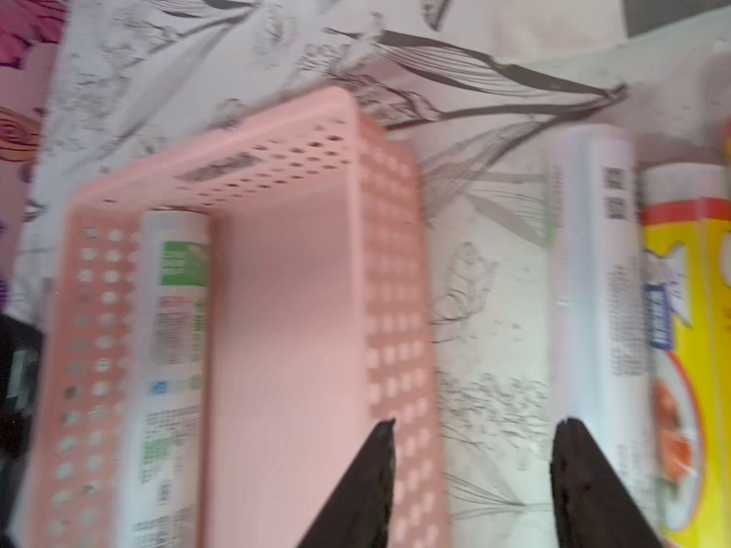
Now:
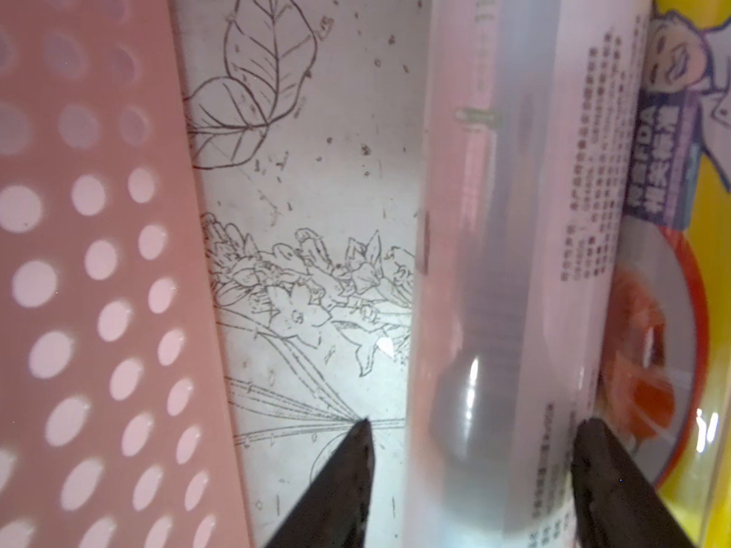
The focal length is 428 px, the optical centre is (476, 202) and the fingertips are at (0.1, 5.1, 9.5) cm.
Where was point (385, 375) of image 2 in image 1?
[535, 469]
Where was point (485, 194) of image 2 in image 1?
[573, 337]
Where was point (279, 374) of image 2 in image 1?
[472, 469]
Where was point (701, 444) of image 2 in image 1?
[712, 476]
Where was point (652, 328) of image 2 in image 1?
[673, 407]
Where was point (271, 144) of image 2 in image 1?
[468, 327]
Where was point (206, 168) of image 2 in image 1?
[437, 342]
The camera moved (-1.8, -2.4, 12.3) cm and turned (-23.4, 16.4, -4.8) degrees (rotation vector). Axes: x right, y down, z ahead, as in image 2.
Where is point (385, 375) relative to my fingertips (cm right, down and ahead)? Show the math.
Same point in image 1: (535, 469)
Lens distortion: small, but non-square pixels can throw off triangulation
Depth by eye ≈ 14.4 cm
Right of the camera ≈ -3.1 cm
Down from the camera ≈ 5.4 cm
Offset = (right, down, depth) - fingertips = (-3.1, 5.4, 14.4) - (0.1, 5.1, 9.5) = (-3.2, 0.3, 4.9) cm
If I closed now, would that point be between the fingertips? no
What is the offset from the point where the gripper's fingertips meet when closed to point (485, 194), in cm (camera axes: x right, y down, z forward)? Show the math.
Same point in image 1: (573, 337)
Lens distortion: small
Corrected for the turn = (573, 337) rotated by (23.4, -16.4, 4.8) degrees = (442, 158)
Parallax in x = 442 - 485 = -43 px
Pixels from centre = 442 - 476 = -34 px
Depth = (focal length × move right - pixels from centre × move ahead) / parallax = (428 × (-1.8) - (-34) × 12.3) / (-43) = (-770.4 - (-418.2)) / (-43) = -352.2 / (-43) = 8.2 cm
Right of the camera = (x - centre x) × depth / focal length = (485 - 476) × 8.2 / 428 = 0.2 cm
Down from the camera = (y - centre y) × depth / focal length = (194 - 202) × 8.2 / 428 = -0.2 cm
Offset = (right, down, depth) - fingertips = (0.2, -0.2, 8.2) - (0.1, 5.1, 9.5) = (0.1, -5.3, -1.3) cm
If I closed now, would that point be between the fingertips? no
